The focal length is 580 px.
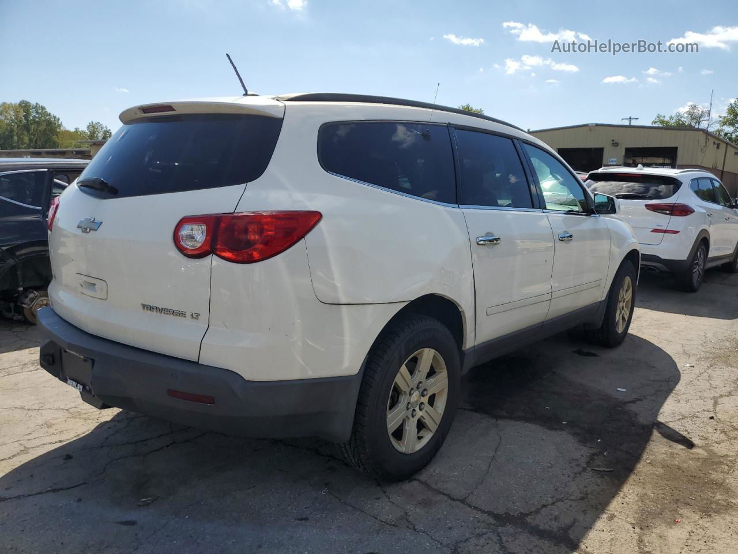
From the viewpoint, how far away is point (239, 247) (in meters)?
2.26

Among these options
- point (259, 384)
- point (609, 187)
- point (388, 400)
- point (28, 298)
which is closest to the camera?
point (259, 384)

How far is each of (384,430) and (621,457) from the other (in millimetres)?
1549

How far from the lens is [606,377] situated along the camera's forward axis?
15.6 ft

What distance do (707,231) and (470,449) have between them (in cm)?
690

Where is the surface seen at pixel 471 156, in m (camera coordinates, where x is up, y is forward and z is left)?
(0.74, 3.54, -0.63)

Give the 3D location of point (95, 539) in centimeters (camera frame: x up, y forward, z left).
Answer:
(-111, 243, 115)

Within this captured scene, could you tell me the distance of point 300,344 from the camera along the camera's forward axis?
2348 millimetres

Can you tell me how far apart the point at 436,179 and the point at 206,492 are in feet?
6.60

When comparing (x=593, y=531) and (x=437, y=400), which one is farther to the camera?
(x=437, y=400)

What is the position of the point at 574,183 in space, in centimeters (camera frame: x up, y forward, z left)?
(76, 471, -168)

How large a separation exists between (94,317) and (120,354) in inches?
11.6

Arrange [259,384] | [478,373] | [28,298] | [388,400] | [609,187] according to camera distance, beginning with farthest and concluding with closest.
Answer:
[609,187], [28,298], [478,373], [388,400], [259,384]

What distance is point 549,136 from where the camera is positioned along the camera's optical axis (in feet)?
110

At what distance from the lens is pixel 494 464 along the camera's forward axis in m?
3.20

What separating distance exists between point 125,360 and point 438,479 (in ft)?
5.49

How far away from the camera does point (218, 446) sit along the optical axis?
331cm

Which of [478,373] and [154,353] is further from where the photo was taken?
[478,373]

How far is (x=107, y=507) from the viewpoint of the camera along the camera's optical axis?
2678mm

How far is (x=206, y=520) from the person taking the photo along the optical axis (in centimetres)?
259

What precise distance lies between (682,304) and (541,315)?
480cm

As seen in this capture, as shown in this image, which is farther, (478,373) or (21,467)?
(478,373)

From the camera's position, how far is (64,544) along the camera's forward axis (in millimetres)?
2391
